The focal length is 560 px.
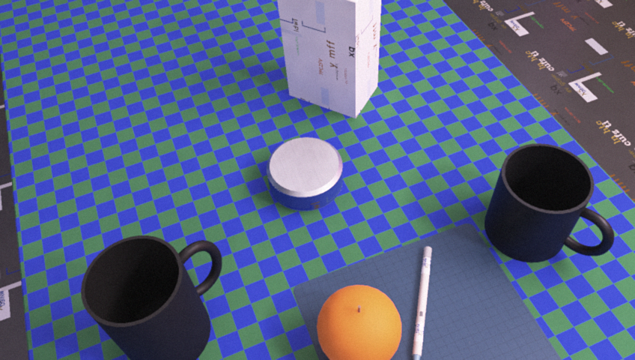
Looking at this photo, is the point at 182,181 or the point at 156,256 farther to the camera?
the point at 182,181

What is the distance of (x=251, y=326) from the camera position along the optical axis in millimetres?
546

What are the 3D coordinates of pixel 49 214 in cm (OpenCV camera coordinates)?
(-30.7, 4.0, 64.1)

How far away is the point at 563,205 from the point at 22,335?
141.3 cm

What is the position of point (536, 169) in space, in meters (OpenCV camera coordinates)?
(0.226, -0.011, 0.577)

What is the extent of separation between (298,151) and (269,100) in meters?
0.130

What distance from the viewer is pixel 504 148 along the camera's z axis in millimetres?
664

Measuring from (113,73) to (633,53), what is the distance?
1887mm

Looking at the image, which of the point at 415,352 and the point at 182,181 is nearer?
the point at 415,352

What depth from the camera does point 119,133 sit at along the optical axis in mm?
712

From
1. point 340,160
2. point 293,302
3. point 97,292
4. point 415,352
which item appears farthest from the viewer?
point 340,160

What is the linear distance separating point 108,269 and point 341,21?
1.119 ft

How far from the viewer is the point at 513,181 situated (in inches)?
23.34

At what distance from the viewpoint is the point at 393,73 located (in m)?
0.752

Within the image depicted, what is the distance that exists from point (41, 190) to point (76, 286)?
0.147 meters

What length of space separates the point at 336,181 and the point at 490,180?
7.00 inches

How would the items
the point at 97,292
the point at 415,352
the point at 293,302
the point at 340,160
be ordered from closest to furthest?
1. the point at 97,292
2. the point at 415,352
3. the point at 293,302
4. the point at 340,160

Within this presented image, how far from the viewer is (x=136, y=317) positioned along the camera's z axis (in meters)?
0.554

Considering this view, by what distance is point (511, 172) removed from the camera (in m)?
0.576

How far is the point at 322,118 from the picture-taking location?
70.9cm

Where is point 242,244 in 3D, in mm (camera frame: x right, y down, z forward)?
(-80, 69, 603)

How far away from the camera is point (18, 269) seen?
1.592 metres

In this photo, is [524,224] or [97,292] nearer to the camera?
[97,292]
